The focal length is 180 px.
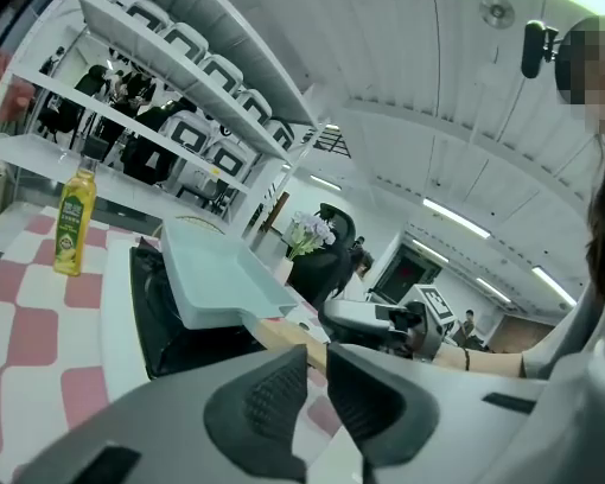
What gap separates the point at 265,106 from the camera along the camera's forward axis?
1.196 meters

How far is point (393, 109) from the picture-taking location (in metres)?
1.754

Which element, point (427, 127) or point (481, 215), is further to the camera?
point (481, 215)

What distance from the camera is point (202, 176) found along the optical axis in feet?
12.453

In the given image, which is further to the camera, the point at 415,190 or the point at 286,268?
the point at 415,190

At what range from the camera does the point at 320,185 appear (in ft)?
17.316

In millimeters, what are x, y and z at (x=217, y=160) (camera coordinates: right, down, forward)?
(-632, -609, 1238)

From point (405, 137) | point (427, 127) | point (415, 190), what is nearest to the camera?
point (427, 127)

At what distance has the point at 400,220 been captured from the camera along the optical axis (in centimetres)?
411.6

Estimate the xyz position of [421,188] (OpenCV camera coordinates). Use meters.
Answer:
(2.188, -1.049, 2.886)

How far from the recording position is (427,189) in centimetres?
278.3

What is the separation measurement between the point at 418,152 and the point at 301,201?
3.684 m

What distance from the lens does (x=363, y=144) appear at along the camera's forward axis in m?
2.893

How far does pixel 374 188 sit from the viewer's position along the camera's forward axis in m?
3.892

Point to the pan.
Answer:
(217, 275)

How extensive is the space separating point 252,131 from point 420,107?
1.828 meters

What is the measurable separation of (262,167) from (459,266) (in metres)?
4.920

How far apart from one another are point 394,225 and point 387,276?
4.977 ft
